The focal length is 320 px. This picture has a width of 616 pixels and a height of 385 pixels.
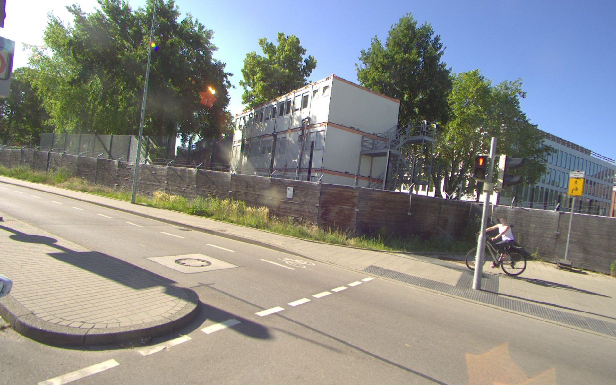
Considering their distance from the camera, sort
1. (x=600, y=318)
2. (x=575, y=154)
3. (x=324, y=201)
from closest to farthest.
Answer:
(x=600, y=318)
(x=324, y=201)
(x=575, y=154)

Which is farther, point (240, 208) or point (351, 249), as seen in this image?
point (240, 208)

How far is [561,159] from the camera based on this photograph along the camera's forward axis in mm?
62977

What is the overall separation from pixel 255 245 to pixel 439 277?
5.24m

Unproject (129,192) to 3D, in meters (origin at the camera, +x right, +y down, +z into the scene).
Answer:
(-10.83, -0.52, 19.02)

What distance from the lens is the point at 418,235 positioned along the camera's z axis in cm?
1324

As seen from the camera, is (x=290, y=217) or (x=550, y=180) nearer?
(x=290, y=217)

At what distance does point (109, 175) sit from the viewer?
20.5m

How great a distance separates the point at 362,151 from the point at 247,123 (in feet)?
47.5

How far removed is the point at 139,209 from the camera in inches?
546

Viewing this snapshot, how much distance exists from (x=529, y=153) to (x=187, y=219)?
4490 centimetres

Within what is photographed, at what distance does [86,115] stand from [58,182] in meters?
28.8

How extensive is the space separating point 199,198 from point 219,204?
171 cm

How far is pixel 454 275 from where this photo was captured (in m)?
8.58

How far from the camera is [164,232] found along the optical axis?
9747mm

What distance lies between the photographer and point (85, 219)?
9923 mm

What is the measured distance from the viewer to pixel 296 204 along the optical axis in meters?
13.0

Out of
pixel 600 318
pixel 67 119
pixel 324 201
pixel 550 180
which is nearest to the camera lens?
pixel 600 318

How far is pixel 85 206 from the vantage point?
13347 mm

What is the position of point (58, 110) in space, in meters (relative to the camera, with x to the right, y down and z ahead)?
(-32.89, -11.50, 41.57)

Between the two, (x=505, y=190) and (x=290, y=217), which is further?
(x=290, y=217)

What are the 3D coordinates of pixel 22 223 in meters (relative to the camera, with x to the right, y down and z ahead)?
(-6.40, 0.47, 7.06)

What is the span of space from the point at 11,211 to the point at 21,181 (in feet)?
55.9
